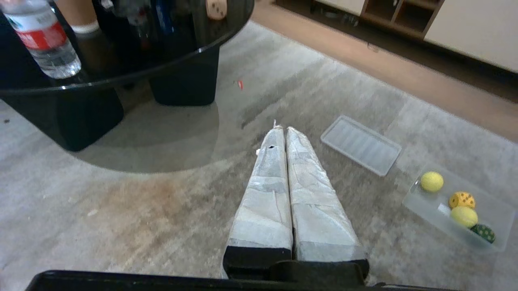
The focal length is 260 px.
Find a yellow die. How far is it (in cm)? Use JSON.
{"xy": [461, 199], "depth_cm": 81.7}
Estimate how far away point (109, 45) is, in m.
0.579
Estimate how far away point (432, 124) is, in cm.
111.1
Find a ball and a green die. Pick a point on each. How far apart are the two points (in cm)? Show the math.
Ball: pixel (432, 181), depth ≈ 85.2 cm
Green die: pixel (480, 229), depth ≈ 75.3 cm
Gap in the image plane ≈ 15.0 cm
Depth gap = 85.2 − 75.3 = 9.9 cm
Distance = √(gap in the image plane² + depth gap²) = √(15.0² + 9.9²) = 18.0 cm
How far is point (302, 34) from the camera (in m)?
1.581
